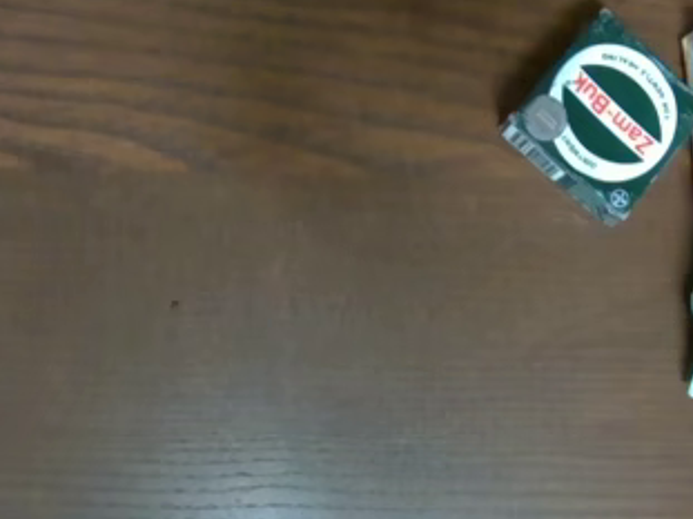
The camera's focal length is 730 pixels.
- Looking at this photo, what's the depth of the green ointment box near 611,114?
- 29.5cm
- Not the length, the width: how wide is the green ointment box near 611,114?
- 5.9cm
